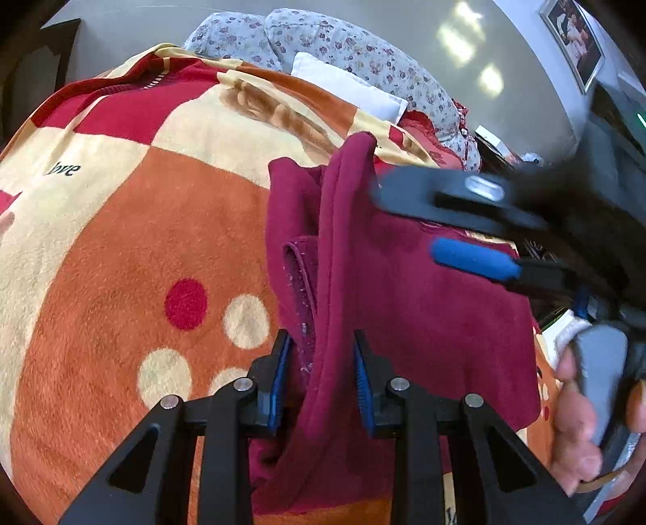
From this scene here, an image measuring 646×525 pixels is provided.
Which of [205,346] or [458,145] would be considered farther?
[458,145]

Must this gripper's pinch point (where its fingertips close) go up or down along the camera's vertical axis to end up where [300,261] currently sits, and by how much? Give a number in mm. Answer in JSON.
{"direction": "up", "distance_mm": 40}

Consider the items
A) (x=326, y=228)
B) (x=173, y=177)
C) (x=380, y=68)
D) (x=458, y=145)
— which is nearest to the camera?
(x=326, y=228)

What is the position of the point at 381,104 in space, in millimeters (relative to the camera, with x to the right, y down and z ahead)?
(196, -543, 657)

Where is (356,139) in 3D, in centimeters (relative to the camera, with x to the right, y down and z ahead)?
(2.4, -8.9, 15.0)

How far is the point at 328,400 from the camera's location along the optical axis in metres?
0.082

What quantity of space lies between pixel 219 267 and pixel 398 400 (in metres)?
0.136

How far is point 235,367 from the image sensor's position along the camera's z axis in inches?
5.15

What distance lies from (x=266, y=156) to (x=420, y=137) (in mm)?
814

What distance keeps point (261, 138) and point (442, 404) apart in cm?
24.2

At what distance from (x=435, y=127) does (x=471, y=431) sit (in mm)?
1091

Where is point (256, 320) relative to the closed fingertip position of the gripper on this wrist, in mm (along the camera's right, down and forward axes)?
(-42, -4, 24)

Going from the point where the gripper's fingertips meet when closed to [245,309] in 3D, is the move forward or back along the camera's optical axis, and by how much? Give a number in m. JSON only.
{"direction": "forward", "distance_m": 0.024}

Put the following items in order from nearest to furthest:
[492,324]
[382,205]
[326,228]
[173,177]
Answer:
[382,205] → [326,228] → [173,177] → [492,324]

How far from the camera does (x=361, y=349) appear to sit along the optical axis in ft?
0.323

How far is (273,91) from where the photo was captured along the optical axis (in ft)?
1.013

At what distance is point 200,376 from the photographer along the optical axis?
0.383ft

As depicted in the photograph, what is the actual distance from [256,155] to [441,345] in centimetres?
23.3

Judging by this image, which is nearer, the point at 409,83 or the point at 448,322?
the point at 448,322

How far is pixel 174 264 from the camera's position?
0.140 meters

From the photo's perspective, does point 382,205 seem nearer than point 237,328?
Yes

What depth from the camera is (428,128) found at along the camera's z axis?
804mm

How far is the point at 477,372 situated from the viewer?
0.188m

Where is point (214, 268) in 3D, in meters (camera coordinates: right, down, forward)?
(-0.071, -0.002, 0.156)

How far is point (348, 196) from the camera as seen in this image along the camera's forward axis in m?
0.121

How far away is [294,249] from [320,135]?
0.244 metres

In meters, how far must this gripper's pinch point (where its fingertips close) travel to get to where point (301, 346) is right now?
0.029
